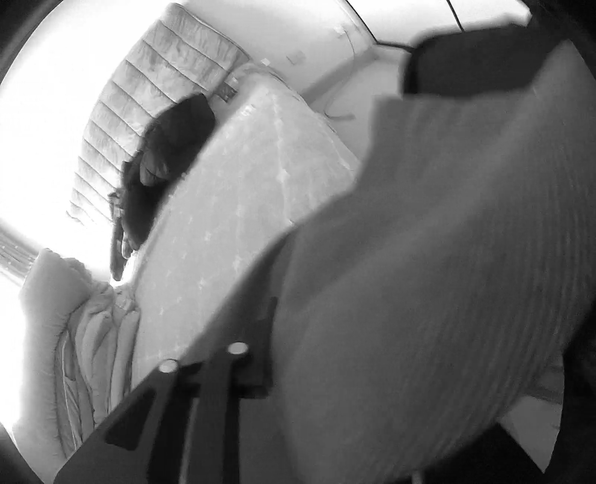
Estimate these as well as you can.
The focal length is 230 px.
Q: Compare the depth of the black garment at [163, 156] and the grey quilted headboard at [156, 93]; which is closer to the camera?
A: the black garment
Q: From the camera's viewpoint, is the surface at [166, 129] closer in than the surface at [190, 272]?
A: nope
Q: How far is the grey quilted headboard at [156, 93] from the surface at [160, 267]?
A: 41.5in
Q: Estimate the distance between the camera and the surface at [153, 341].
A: 13.7in
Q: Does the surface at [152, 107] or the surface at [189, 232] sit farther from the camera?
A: the surface at [152, 107]
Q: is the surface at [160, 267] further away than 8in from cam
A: yep
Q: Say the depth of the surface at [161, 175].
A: 24.9in
